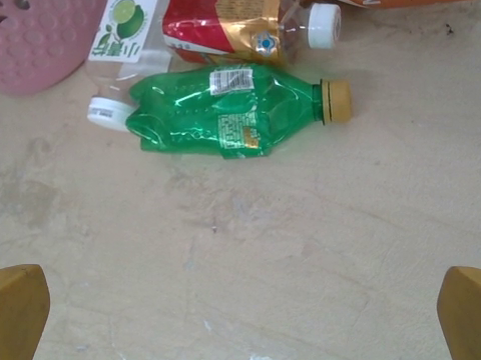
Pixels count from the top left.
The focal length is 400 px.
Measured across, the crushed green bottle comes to 63 mm.
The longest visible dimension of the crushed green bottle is 158 mm.
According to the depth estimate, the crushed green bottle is 282 mm from the camera.
